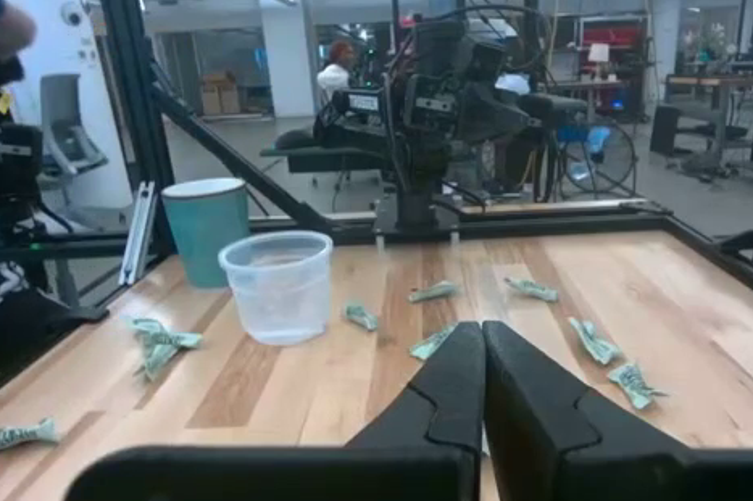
1. The pale green sachet at column 4, row 438: how far in front of the fingers, along the direction the hand points? No need to be exact. Tell me briefly.
199 millimeters or so.
2. How far must the end effector travel sideways and vertically to aim directly at the pale green sachet at column 4, row 438? No need to be exact. Answer in a sentence.
Jog 313 millimeters to the left and 196 millimeters down.
